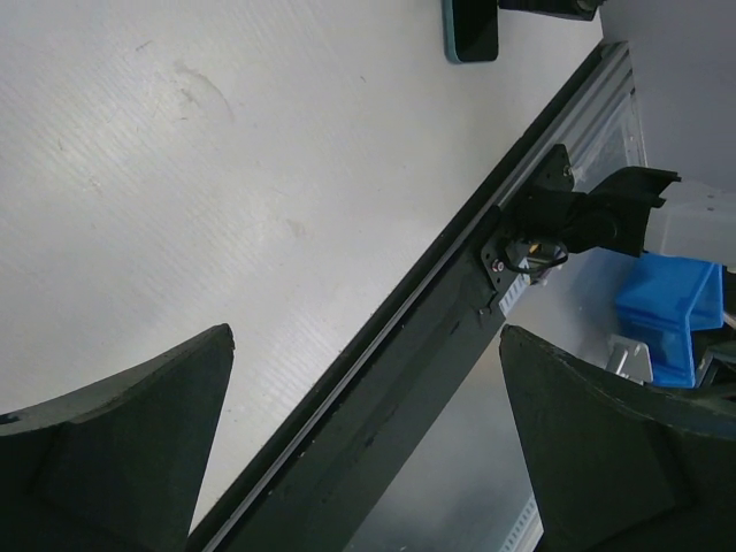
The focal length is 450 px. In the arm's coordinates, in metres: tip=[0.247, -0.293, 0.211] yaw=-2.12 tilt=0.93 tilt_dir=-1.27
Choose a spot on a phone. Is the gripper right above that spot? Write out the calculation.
Phone: at (472, 20)
Spot straight below the gripper: (170, 256)
Offset right in the picture: about 0.279 m
Offset up in the picture: about 0.190 m
Picture right, in the arm's axes = (cos(yaw), sin(yaw)) = (cos(-2.12), sin(-2.12)) = (-0.522, -0.853)
Picture up, in the arm's axes = (-sin(yaw), cos(yaw)) = (0.853, -0.522)
Move = offset right * picture right + offset up * picture up = 0.279 * (-0.522, -0.853) + 0.190 * (0.853, -0.522) = (0.016, -0.337) m
Goal = tip + move = (0.247, -0.293) + (0.016, -0.337) = (0.263, -0.630) m
Length of the move = sqrt(0.016^2 + (-0.337)^2) = 0.337 m
Lined up (within 0.02 m)? 0.337 >= 0.02, so no
